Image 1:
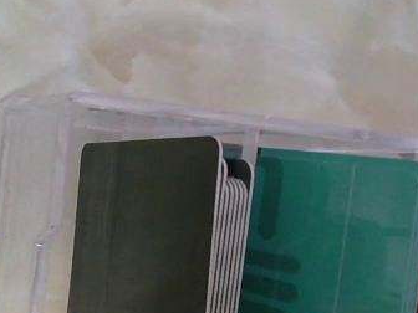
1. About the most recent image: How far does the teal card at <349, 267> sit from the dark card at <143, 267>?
Looks like 3.9 cm.
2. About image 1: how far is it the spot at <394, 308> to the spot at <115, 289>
That's roughly 5.6 cm.
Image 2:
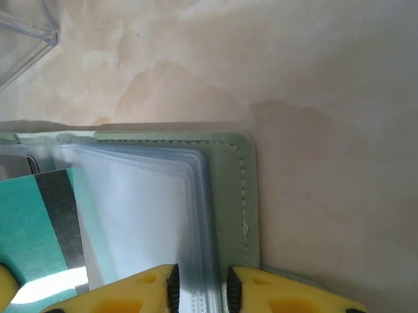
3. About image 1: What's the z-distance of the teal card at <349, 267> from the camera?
It's roughly 8.7 cm from the lens.
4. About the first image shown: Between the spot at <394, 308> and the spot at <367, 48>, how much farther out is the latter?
About 7.2 cm further away.
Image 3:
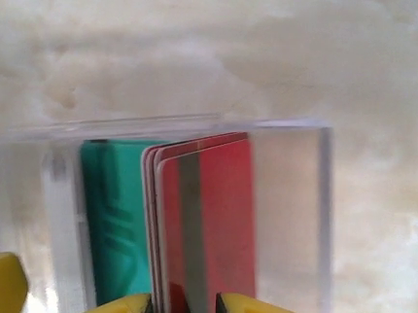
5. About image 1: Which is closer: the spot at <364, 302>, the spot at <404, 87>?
Should be the spot at <364, 302>.
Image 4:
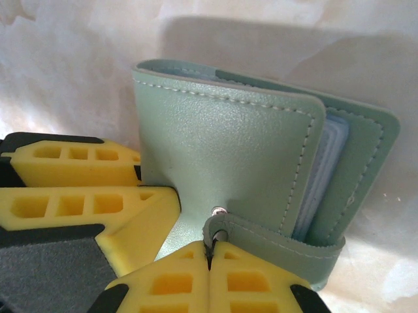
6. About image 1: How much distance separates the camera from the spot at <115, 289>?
The camera is 10.2 cm from the spot at <115, 289>.
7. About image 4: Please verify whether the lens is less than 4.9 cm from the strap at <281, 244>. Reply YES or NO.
NO
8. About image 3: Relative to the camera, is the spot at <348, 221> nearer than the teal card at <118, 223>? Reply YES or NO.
NO
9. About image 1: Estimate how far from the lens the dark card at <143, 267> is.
I'd estimate 9.4 cm.
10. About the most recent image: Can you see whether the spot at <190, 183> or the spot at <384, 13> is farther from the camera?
Farther: the spot at <190, 183>
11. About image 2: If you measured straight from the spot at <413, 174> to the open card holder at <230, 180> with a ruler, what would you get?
About 4.2 cm.
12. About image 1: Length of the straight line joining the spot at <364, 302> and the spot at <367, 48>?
9.4 cm or so.
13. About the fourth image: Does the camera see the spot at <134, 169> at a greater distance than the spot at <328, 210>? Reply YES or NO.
YES
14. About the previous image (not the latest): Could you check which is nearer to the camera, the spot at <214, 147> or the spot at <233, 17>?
Closer: the spot at <214, 147>
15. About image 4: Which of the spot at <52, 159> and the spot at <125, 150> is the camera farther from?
The spot at <125, 150>, it's more distant.
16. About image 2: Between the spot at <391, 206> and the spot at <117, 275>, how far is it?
Roughly 10.2 cm.
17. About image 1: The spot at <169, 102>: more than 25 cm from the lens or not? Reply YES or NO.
NO
